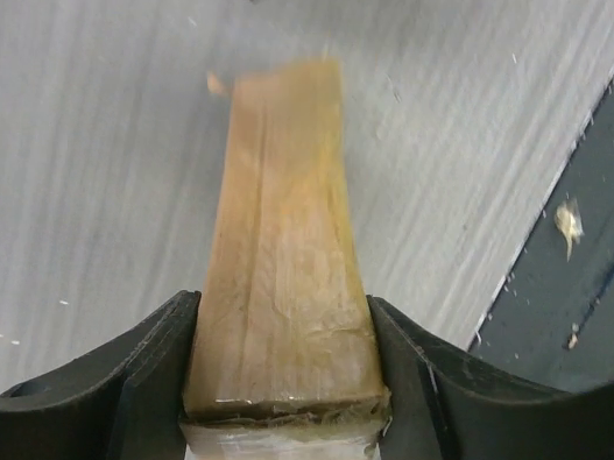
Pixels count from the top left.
3D dist the point at (327, 278) to the point at (460, 28) - 21.3 centimeters
distance camera to the point at (265, 167) - 17.1 centimeters
farther from lens, the point at (460, 28) or the point at (327, 278) - The point at (460, 28)
larger camera distance the point at (71, 391) or the point at (112, 253) - The point at (112, 253)
distance camera to the point at (157, 264) - 32.1 centimeters
the point at (218, 22) camera distance - 28.4 centimeters
